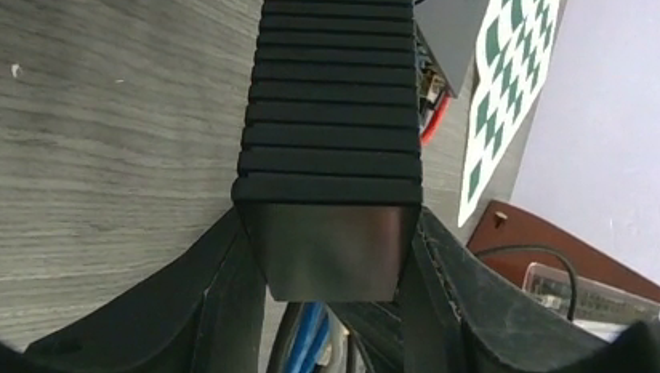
**From pixel (503, 53), how far is pixel (556, 255)?
a. 22.5cm b. 36.3cm**
a

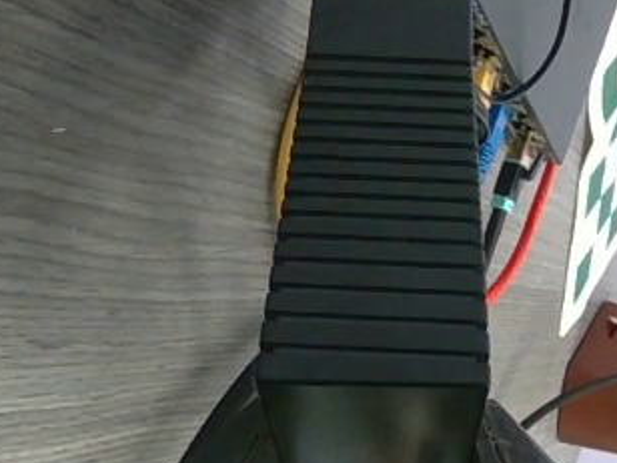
**From pixel (587, 189), how far is pixel (191, 73)?
a. 25.9cm b. 40.7cm**
b

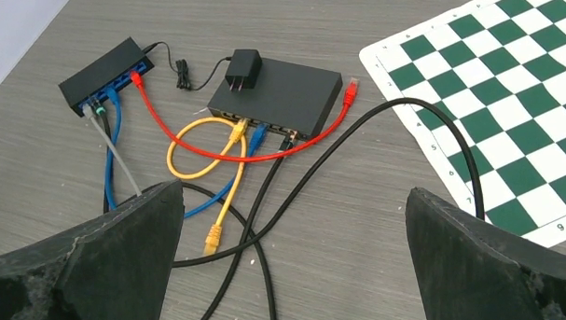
**From pixel (506, 218), how far is pixel (87, 313)?
a. 42.1cm b. 29.9cm c. 21.3cm**
a

